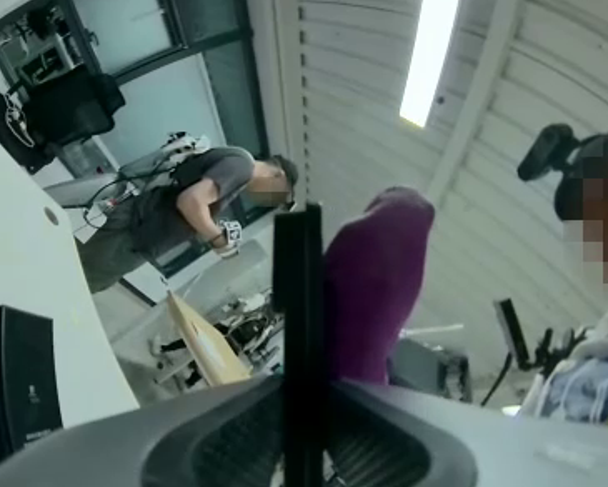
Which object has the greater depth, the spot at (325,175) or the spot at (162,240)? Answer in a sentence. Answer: The spot at (325,175) is farther.
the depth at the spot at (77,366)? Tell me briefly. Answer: Roughly 0.28 m from the viewpoint.
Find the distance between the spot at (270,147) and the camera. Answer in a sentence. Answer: It's 3.21 m away.
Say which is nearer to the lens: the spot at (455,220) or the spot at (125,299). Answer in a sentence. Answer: The spot at (455,220) sits closer.
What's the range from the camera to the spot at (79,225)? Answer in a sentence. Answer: It's about 1.86 m away.
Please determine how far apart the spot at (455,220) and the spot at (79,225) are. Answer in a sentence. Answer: I get 3.38 m.
